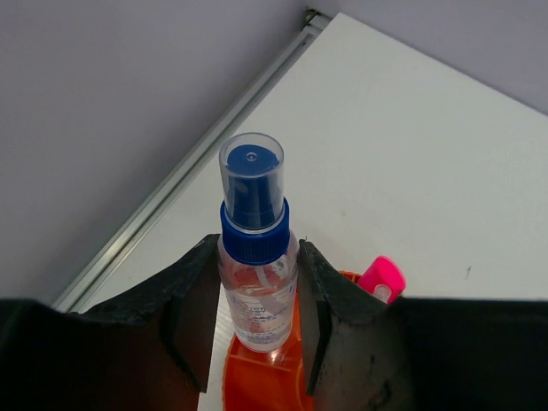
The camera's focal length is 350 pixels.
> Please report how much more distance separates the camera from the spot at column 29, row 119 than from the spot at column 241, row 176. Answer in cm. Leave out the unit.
14.0
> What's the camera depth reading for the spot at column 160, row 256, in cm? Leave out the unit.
33.9
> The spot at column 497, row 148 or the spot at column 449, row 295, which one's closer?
spot at column 449, row 295
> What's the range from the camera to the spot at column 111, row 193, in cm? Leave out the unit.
35.3
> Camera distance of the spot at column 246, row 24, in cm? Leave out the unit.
42.0
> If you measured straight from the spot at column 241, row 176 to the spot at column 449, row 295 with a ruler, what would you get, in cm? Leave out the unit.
32.9
